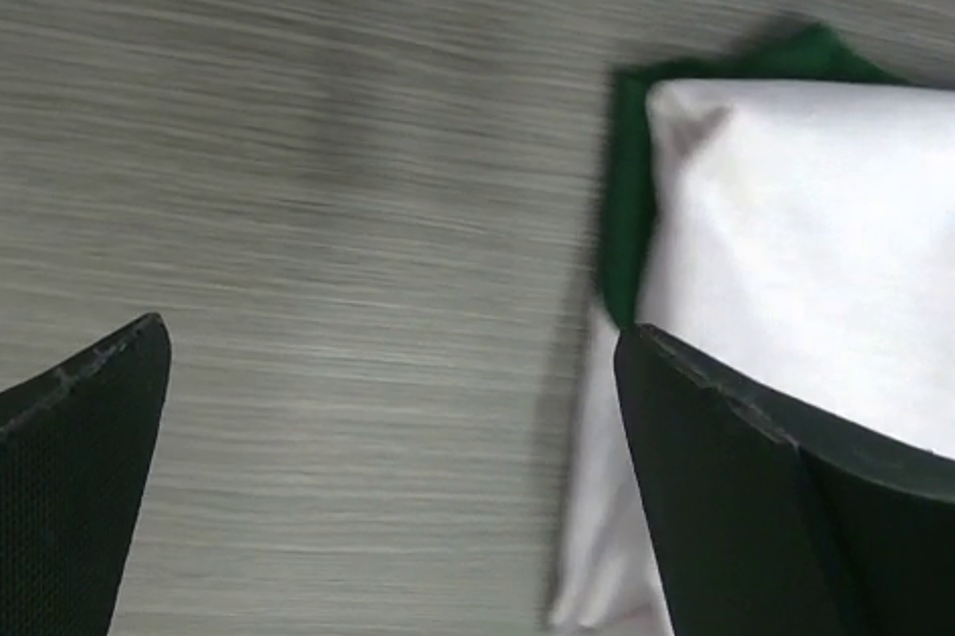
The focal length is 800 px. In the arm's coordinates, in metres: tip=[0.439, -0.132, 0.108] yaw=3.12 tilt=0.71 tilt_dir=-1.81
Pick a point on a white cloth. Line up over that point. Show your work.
White cloth: pixel (857, 239)
Spot straight below the gripper: (346, 247)
Error right in the picture ≈ 0.153 m
Error up in the picture ≈ 0.002 m
Picture right, in the arm's axes = (cos(yaw), sin(yaw)) = (cos(3.12), sin(3.12)) = (-1.000, 0.022)
Picture up, in the arm's axes = (-sin(yaw), cos(yaw)) = (-0.022, -1.000)
Move = error right * picture right + error up * picture up = 0.153 * (-1.000, 0.022) + 0.002 * (-0.022, -1.000) = (-0.153, 0.001) m
Target = tip + move = (0.439, -0.132) + (-0.153, 0.001) = (0.286, -0.131) m
Length of the move = sqrt((-0.153)^2 + 0.001^2) = 0.153 m
Already lined up (within 0.02 m)? 0.153 >= 0.02, so no
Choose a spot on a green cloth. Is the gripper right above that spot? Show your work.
Green cloth: pixel (812, 55)
Spot straight below the gripper: (346, 247)
Error right in the picture ≈ 0.145 m
Error up in the picture ≈ 0.058 m
Picture right, in the arm's axes = (cos(yaw), sin(yaw)) = (cos(3.12), sin(3.12)) = (-1.000, 0.022)
Picture up, in the arm's axes = (-sin(yaw), cos(yaw)) = (-0.022, -1.000)
Move = error right * picture right + error up * picture up = 0.145 * (-1.000, 0.022) + 0.058 * (-0.022, -1.000) = (-0.146, -0.055) m
Target = tip + move = (0.439, -0.132) + (-0.146, -0.055) = (0.293, -0.187) m
Length of the move = sqrt((-0.146)^2 + (-0.055)^2) = 0.156 m
Lined up (within 0.02 m)? 0.156 >= 0.02, so no
